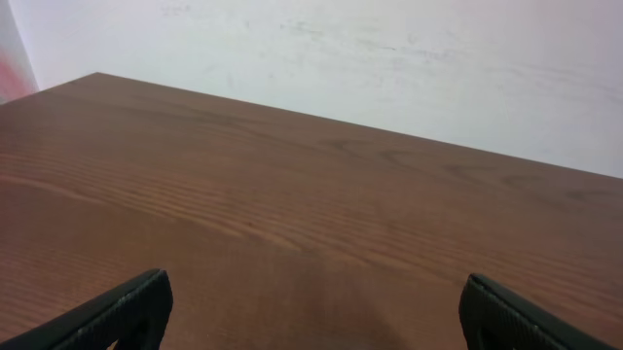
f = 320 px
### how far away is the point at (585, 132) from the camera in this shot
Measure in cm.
57.0 centimeters from the camera.

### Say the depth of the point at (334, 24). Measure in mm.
Roughly 558 millimeters.

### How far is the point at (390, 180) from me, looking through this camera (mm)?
Roughly 466 millimeters from the viewpoint.

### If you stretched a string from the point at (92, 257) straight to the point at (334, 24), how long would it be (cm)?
Looks like 49.7 centimeters.

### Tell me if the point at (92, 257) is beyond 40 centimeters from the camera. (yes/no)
no

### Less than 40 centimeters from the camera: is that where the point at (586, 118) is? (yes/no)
no

